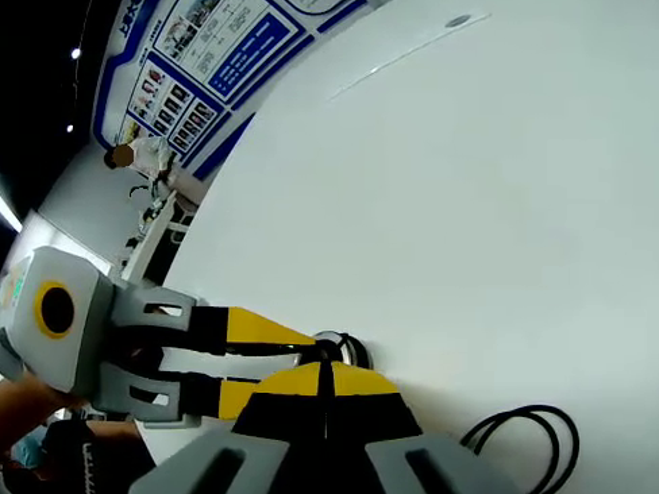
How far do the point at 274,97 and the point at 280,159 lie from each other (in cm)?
51.8

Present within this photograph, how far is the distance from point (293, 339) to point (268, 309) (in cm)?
9.9

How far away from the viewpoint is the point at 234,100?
7.802 ft

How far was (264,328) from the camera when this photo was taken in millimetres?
141

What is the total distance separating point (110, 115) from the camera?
2608 mm

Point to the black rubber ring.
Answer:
(346, 343)

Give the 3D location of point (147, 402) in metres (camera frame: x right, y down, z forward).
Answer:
(-0.093, 0.083, 0.111)

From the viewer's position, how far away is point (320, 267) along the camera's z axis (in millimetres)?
213

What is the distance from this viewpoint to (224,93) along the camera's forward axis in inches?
90.99

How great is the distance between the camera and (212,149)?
3.00 metres

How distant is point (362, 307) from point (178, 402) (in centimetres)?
11.6

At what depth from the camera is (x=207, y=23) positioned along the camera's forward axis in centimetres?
164.8

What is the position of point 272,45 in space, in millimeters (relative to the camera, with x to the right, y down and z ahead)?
(-457, -1597, 1833)

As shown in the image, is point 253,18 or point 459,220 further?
point 253,18

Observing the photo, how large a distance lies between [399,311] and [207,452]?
0.12 metres

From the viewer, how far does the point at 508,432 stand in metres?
0.08

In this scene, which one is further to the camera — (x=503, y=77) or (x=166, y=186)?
(x=166, y=186)

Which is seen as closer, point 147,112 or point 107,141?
point 147,112
